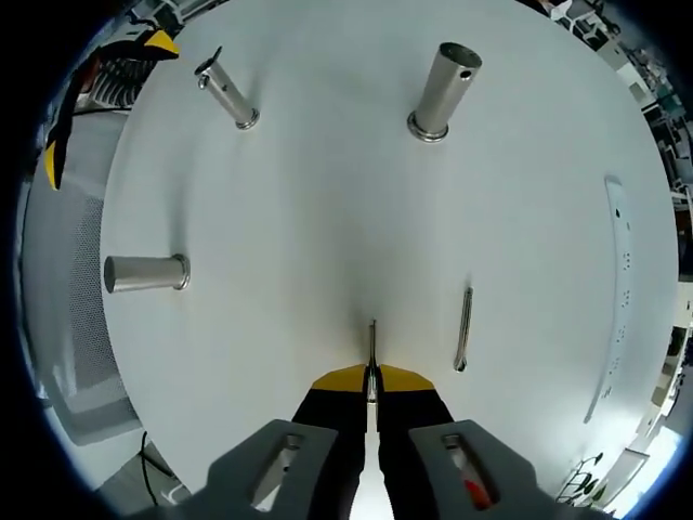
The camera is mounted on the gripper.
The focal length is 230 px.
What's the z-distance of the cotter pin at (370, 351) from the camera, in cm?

It's roughly 12.5 cm from the lens.

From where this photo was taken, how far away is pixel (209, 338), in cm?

12.7 cm or so.

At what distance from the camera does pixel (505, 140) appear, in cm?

12.3 cm.

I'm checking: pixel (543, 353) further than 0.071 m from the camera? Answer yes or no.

yes

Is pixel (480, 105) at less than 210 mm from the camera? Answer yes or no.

yes

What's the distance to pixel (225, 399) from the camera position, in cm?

Approximately 12.8 cm.

